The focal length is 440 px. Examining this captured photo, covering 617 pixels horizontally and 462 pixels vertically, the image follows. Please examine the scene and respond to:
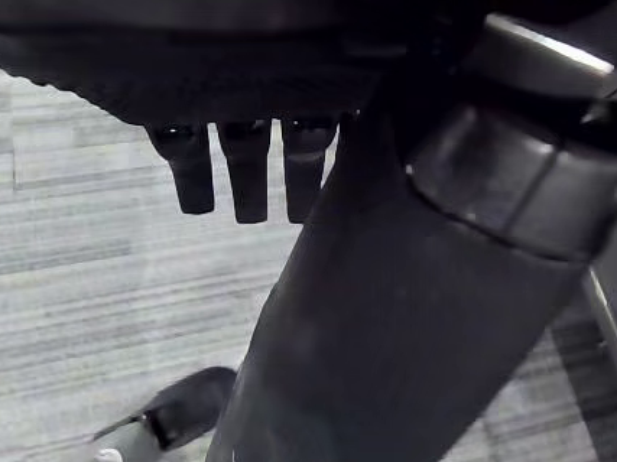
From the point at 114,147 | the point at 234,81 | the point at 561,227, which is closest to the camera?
the point at 561,227

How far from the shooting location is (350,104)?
80mm

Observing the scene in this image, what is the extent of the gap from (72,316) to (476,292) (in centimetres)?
61.3

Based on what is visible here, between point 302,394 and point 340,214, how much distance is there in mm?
33

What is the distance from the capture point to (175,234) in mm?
619

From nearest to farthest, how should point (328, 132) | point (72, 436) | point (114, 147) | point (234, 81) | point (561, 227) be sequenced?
point (561, 227)
point (234, 81)
point (328, 132)
point (72, 436)
point (114, 147)

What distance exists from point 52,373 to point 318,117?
1.883 ft

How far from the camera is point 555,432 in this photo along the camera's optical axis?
64.6cm

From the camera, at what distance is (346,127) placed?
0.091 metres

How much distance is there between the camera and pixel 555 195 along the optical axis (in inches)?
1.81

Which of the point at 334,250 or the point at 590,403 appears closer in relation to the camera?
the point at 334,250

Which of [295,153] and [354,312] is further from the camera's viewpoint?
[295,153]

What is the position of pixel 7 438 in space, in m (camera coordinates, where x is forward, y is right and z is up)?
(0.509, -0.364, -0.251)

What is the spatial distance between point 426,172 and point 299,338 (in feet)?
0.109

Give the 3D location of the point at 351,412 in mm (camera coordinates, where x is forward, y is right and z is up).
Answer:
(70, 7, -29)

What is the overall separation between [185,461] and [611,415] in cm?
62.4

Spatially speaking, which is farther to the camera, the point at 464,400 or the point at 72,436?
the point at 72,436

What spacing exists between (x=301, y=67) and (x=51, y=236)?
627 millimetres

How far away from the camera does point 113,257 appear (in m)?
0.591

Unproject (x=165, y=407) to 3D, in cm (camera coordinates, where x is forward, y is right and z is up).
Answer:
(50.6, -16.9, -21.0)

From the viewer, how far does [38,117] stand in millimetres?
627

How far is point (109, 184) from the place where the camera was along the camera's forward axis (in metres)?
0.620

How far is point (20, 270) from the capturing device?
561 mm
